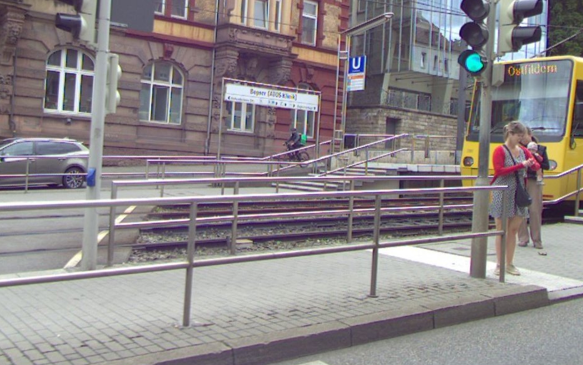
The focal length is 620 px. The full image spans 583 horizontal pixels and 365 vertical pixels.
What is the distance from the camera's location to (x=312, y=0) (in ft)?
103

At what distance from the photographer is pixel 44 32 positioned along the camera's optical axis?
72.9 ft

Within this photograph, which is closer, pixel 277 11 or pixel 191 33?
pixel 191 33

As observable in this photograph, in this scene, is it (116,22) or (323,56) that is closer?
(116,22)

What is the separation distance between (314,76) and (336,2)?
4.04 m

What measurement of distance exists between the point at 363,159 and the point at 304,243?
12.6m

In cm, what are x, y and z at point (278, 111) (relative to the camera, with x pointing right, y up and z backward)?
(-72, 329, -2988)

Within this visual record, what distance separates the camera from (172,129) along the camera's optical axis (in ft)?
87.0

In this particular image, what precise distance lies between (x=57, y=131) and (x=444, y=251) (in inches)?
722

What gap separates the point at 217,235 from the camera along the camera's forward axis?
887 centimetres

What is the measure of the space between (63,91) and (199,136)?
633 centimetres

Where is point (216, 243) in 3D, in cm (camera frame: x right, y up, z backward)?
(-108, -84, -879)

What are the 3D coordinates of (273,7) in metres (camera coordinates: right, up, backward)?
(-0.90, 7.92, -28.79)

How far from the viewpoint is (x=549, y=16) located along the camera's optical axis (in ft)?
151

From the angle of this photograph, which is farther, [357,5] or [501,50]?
[357,5]

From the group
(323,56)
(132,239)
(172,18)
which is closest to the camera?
(132,239)

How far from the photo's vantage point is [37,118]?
22445 millimetres

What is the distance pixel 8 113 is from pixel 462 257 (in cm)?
1867

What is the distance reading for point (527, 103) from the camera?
697 inches

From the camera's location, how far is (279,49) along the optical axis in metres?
28.3

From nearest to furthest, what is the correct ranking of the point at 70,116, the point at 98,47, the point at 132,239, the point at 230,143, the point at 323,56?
1. the point at 98,47
2. the point at 132,239
3. the point at 70,116
4. the point at 230,143
5. the point at 323,56

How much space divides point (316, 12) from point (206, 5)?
671 centimetres

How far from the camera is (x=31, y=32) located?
21.9 metres
